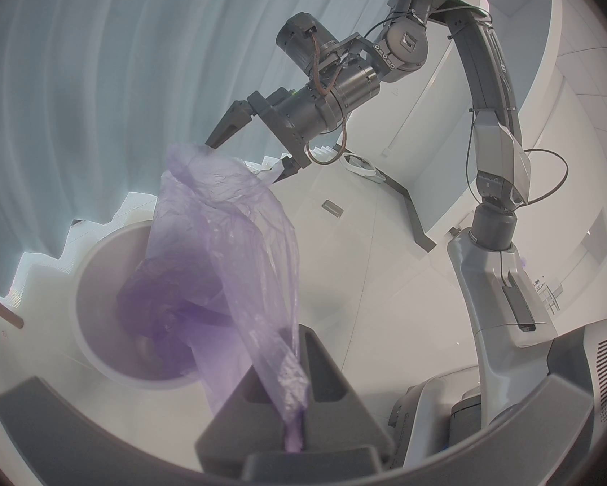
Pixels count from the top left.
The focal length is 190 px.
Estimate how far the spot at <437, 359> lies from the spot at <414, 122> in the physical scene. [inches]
85.4
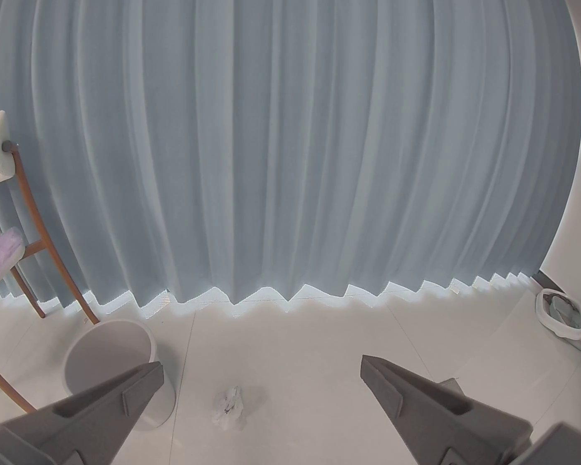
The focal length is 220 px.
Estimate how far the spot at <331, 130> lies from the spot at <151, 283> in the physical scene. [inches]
31.2
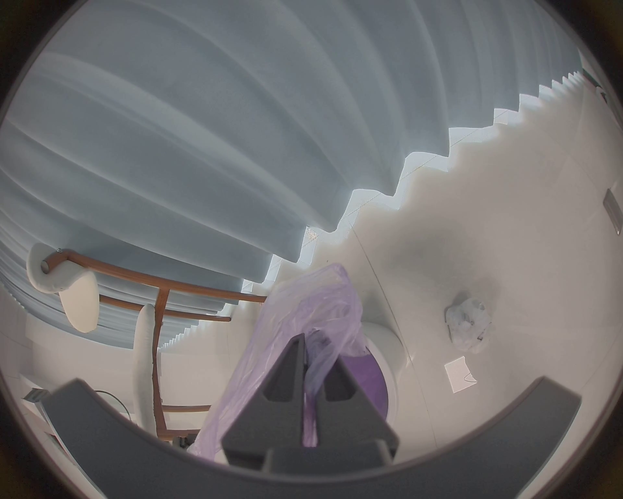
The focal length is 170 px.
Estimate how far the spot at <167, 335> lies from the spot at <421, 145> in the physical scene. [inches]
89.1
